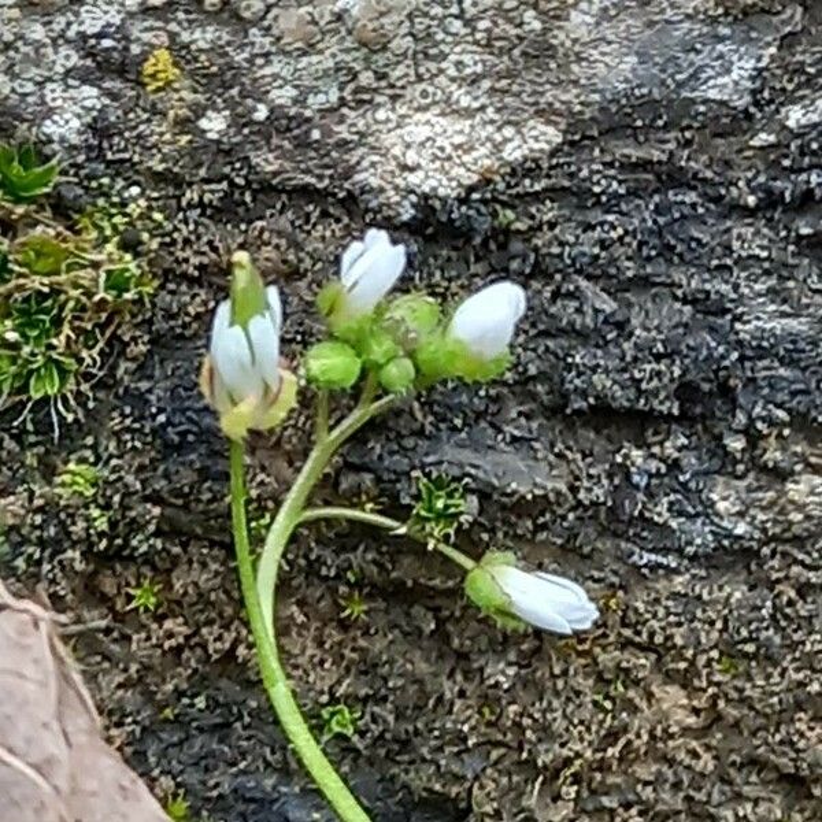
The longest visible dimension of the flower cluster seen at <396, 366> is 1.1 cm.
